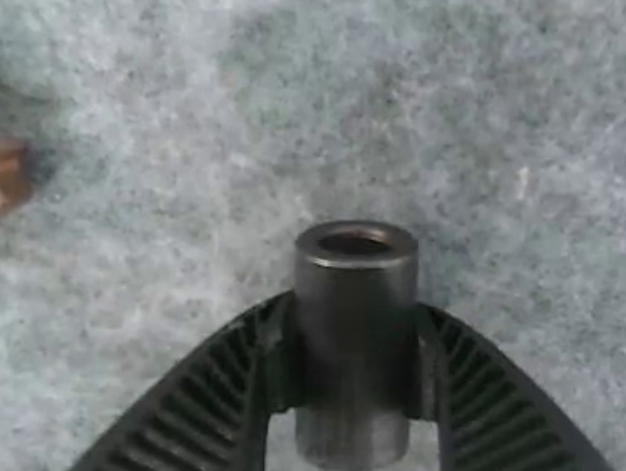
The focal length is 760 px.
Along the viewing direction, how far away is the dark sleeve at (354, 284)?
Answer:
4 inches.
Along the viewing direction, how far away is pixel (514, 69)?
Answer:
4 inches.
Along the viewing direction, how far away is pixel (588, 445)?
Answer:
4 inches.
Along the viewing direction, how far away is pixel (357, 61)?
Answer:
4 inches.
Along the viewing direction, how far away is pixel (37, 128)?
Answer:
5 inches.
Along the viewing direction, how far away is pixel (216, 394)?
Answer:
4 inches.
